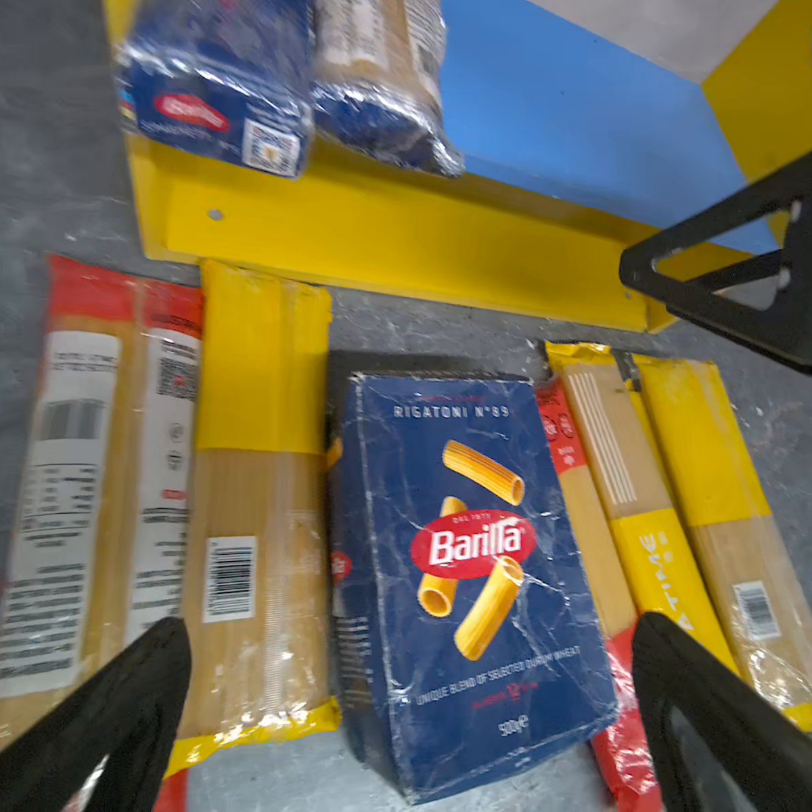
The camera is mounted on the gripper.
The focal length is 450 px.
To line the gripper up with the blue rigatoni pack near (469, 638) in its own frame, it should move 3.3 cm right and 13.4 cm down.
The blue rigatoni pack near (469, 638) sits 17.1 cm from the gripper's fingertips.
